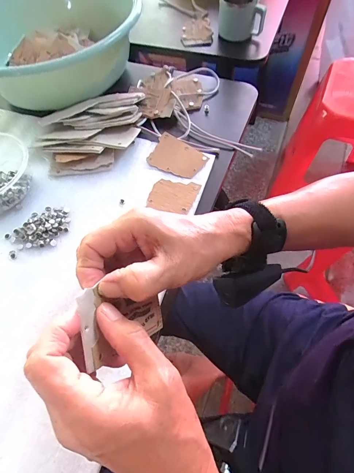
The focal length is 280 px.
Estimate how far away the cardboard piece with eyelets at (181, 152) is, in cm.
37.9
